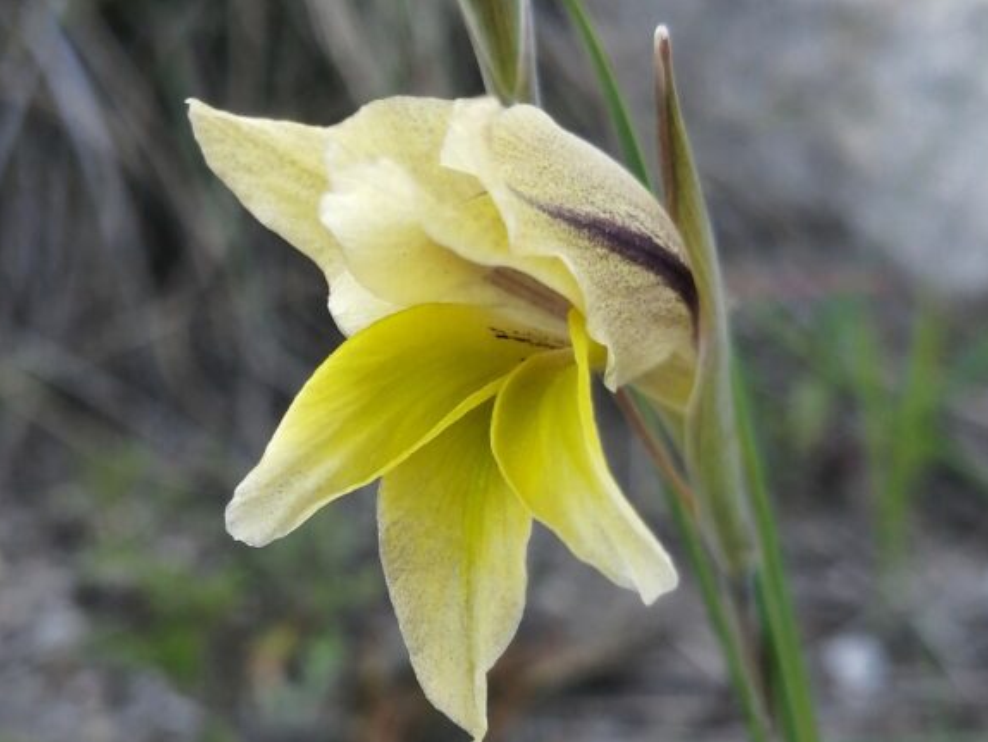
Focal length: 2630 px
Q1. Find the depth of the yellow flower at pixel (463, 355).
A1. 9.1 in.

